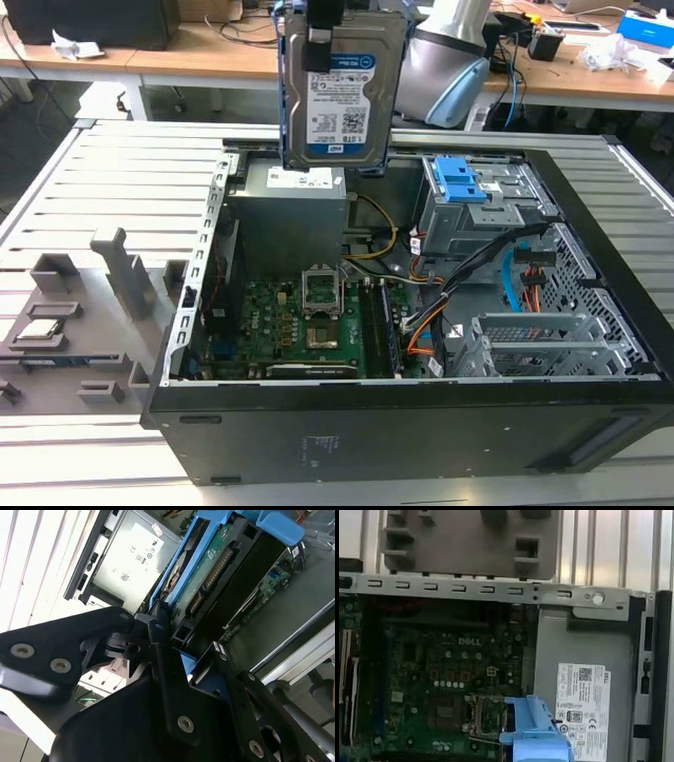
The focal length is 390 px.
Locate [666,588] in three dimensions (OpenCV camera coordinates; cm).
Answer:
(19.5, -5.8, 47.7)

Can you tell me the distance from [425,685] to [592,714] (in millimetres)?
219

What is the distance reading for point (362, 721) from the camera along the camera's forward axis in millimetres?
401

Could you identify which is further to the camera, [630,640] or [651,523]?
[651,523]

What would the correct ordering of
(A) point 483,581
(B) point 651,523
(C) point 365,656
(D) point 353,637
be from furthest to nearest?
(B) point 651,523, (D) point 353,637, (C) point 365,656, (A) point 483,581

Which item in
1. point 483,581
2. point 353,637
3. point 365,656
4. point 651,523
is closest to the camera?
point 483,581

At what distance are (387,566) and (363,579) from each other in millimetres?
177

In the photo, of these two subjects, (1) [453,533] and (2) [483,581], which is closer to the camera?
(2) [483,581]

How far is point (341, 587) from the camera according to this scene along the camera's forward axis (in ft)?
1.01

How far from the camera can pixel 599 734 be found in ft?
1.02

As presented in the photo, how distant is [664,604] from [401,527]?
0.32 m

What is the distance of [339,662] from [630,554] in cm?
37.0

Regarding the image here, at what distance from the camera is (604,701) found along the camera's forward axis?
0.31 m

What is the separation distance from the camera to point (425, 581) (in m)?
0.30

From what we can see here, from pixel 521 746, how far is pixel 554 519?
0.40 meters

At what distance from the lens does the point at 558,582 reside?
1.577 ft

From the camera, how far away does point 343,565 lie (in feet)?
1.11

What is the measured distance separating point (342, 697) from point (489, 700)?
0.17 metres

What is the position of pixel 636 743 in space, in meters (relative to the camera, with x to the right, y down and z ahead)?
(0.101, 0.084, 0.301)

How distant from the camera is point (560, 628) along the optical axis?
316 mm

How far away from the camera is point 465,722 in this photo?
17.81 inches

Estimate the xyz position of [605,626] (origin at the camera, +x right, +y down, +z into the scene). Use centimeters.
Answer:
(7.9, -0.8, 31.5)

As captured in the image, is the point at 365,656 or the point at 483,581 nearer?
the point at 483,581
